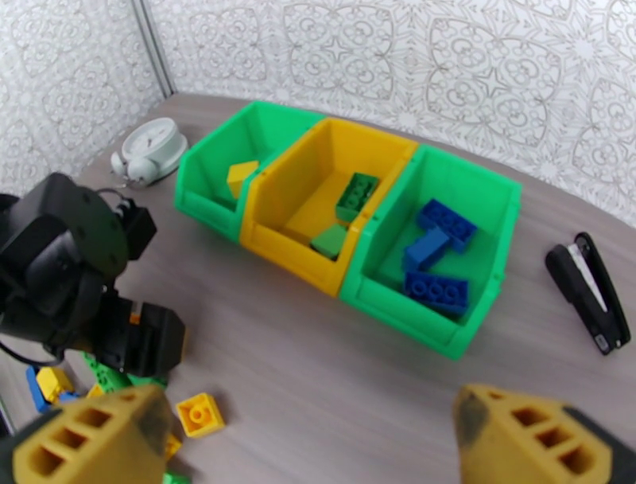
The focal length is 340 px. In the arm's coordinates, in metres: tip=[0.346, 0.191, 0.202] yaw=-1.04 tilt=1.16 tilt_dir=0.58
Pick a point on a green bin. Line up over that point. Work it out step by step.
Green bin: at (198, 172)
Going straight down, the gripper lands at: (348, 448)
Offset right in the picture: about -0.165 m
Offset up in the picture: about 0.301 m
Picture right, in the arm's axes = (cos(yaw), sin(yaw)) = (cos(-1.04), sin(-1.04)) = (0.506, -0.862)
Picture up, in the arm's axes = (-sin(yaw), cos(yaw)) = (0.862, 0.506)
Move = offset right * picture right + offset up * picture up = -0.165 * (0.506, -0.862) + 0.301 * (0.862, 0.506) = (0.176, 0.295) m
New position = tip + move = (0.346, 0.191) + (0.176, 0.295) = (0.522, 0.486) m
Distance to move = sqrt(0.176^2 + 0.295^2) = 0.344 m
Already lined up (within 0.02 m)? 0.344 >= 0.02, so no
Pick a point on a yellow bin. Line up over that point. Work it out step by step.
Yellow bin: at (274, 235)
Going straight down, the gripper lands at: (348, 448)
Offset right in the picture: about -0.059 m
Offset up in the picture: about 0.192 m
Picture right, in the arm's axes = (cos(yaw), sin(yaw)) = (cos(-1.04), sin(-1.04)) = (0.506, -0.862)
Picture up, in the arm's axes = (-sin(yaw), cos(yaw)) = (0.862, 0.506)
Move = offset right * picture right + offset up * picture up = -0.059 * (0.506, -0.862) + 0.192 * (0.862, 0.506) = (0.136, 0.148) m
New position = tip + move = (0.346, 0.191) + (0.136, 0.148) = (0.482, 0.339) m
Distance to move = sqrt(0.136^2 + 0.148^2) = 0.201 m
Already lined up (within 0.02 m)? 0.201 >= 0.02, so no
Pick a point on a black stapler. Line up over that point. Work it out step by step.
Black stapler: at (592, 291)
Going straight down, the gripper lands at: (348, 448)
Offset right in the picture: about 0.280 m
Offset up in the picture: about 0.101 m
Picture right, in the arm's axes = (cos(yaw), sin(yaw)) = (cos(-1.04), sin(-1.04)) = (0.506, -0.862)
Picture up, in the arm's axes = (-sin(yaw), cos(yaw)) = (0.862, 0.506)
Move = offset right * picture right + offset up * picture up = 0.280 * (0.506, -0.862) + 0.101 * (0.862, 0.506) = (0.229, -0.190) m
New position = tip + move = (0.346, 0.191) + (0.229, -0.190) = (0.575, 0.001) m
Distance to move = sqrt(0.229^2 + (-0.190)^2) = 0.298 m
Already lined up (within 0.02 m)? 0.298 >= 0.02, so no
